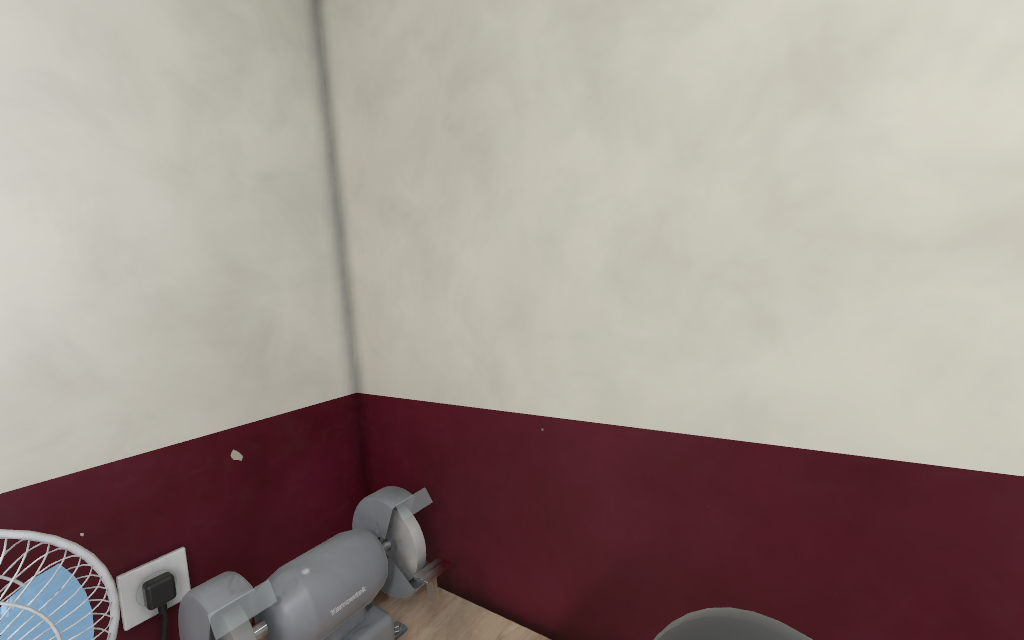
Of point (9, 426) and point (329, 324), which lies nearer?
point (9, 426)

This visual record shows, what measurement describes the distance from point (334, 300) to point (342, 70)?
1.569 feet

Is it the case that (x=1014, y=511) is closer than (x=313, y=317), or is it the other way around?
(x=1014, y=511)

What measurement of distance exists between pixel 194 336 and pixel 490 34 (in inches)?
27.27

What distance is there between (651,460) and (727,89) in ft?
1.574

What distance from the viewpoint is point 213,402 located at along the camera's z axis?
0.730 metres

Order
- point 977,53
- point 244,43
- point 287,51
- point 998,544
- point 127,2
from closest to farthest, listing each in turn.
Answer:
point 977,53 → point 998,544 → point 127,2 → point 244,43 → point 287,51

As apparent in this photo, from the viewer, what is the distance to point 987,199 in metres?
0.388

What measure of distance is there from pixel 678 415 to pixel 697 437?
35 mm

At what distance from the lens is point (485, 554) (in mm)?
790

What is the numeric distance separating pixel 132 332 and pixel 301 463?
376 mm

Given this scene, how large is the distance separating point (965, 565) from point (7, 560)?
1104 mm

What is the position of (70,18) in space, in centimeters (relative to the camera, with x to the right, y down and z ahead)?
(-62.2, -42.5, 59.6)

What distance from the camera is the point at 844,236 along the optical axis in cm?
44.8

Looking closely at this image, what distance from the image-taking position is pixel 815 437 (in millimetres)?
481

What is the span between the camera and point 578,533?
0.671m

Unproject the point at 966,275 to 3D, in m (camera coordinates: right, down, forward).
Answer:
(0.431, -0.042, 0.400)

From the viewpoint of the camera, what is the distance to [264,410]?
2.621ft

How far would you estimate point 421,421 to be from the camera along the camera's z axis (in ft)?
2.793

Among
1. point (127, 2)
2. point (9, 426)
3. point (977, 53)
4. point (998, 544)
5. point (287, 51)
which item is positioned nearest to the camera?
point (977, 53)

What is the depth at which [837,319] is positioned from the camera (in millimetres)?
459

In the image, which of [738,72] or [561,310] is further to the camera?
[561,310]

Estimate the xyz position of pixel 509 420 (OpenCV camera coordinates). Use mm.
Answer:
(-4, 173, 725)
